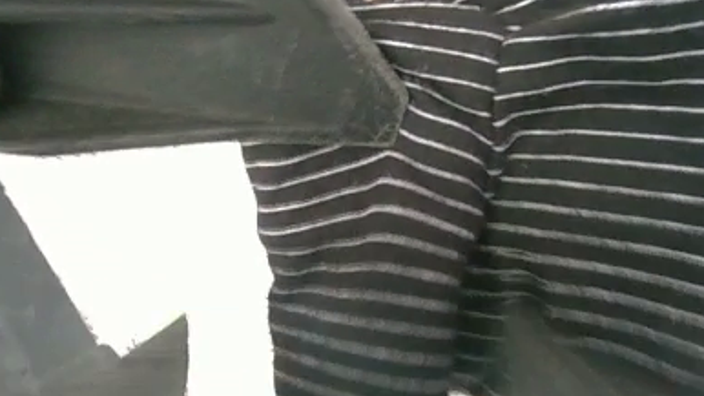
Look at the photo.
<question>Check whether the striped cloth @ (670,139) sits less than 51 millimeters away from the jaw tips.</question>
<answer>No</answer>
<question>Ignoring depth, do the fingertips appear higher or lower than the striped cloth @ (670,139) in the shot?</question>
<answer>Lower</answer>
